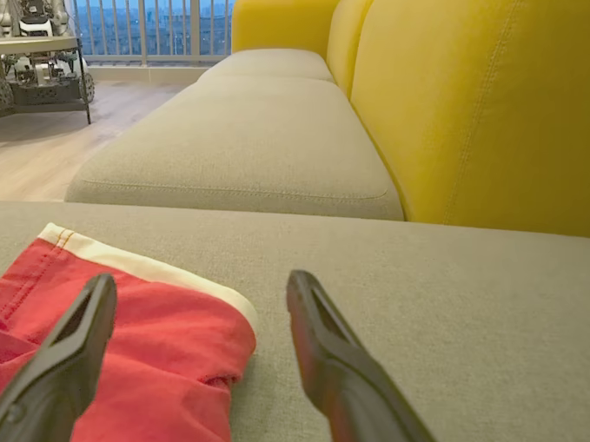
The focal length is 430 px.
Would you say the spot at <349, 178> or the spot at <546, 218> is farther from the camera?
spot at <349, 178>
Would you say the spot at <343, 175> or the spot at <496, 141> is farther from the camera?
spot at <343, 175>
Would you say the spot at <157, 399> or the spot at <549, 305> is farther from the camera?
spot at <549, 305>
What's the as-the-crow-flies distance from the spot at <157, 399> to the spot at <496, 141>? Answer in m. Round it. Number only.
0.51
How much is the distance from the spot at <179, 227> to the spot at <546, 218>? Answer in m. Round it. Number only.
0.45
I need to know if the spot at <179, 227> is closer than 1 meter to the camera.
Yes.
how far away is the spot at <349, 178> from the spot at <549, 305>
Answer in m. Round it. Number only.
0.38
